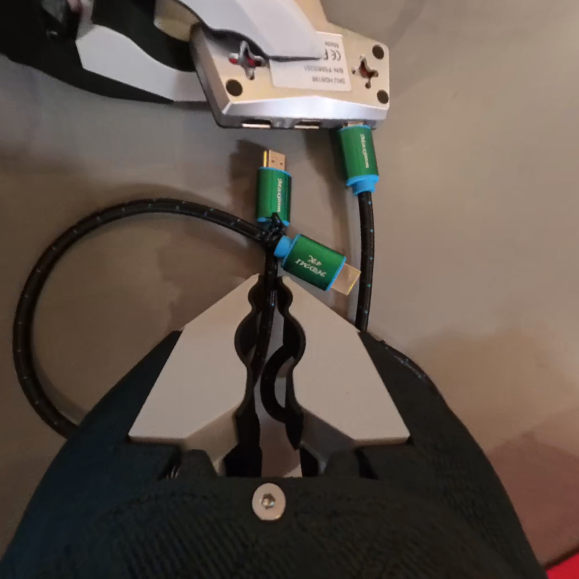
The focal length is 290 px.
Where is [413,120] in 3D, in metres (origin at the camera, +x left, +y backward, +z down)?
(-0.070, -0.174, -0.095)

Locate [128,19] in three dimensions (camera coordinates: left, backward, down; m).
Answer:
(0.068, -0.121, -0.111)

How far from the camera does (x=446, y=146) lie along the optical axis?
176 millimetres

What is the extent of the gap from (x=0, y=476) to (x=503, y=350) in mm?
283

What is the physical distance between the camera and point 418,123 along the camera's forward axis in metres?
0.174

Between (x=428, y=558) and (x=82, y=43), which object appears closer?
(x=428, y=558)

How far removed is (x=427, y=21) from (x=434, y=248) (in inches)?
5.11

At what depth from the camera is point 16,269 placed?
142 mm

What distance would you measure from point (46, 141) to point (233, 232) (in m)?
0.108

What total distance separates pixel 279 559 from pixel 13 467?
0.178m

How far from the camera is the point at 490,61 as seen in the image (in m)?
0.181

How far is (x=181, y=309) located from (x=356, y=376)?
10.7cm

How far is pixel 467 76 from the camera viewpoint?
0.179 metres

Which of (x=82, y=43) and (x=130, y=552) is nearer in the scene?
(x=130, y=552)

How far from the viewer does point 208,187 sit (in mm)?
157

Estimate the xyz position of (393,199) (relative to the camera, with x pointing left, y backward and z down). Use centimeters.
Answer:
(-5.8, -17.0, -5.0)

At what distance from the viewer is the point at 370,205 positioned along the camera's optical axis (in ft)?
0.508

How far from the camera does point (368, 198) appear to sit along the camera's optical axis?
0.155 meters

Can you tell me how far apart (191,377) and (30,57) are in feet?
0.535

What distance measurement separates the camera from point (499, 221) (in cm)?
17.7
